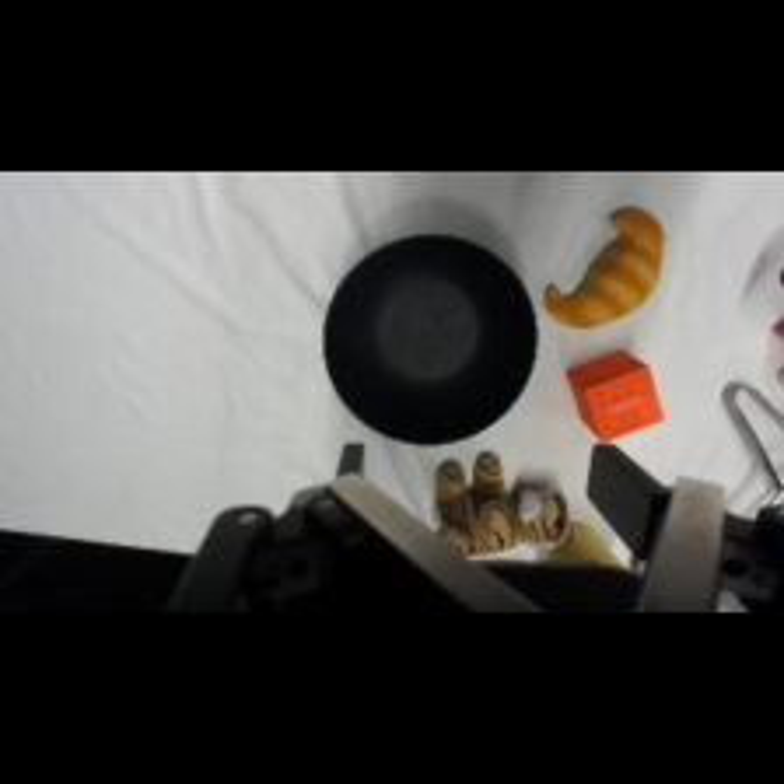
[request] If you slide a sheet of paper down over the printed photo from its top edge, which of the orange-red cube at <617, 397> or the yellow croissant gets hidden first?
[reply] the yellow croissant
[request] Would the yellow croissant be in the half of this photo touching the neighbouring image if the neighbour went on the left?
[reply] no
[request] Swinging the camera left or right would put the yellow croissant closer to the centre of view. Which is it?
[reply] right
